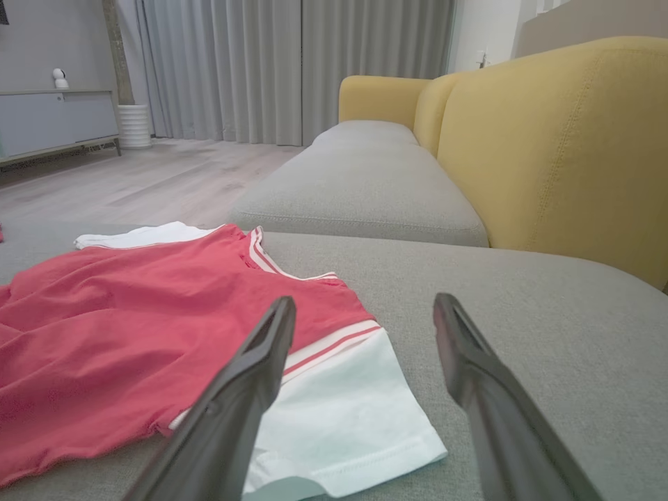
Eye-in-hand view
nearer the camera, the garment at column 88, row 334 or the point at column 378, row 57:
The garment at column 88, row 334.
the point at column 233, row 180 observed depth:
8 feet.
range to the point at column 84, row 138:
9 feet.
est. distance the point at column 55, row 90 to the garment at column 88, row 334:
9 feet.
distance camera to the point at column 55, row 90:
8 feet.
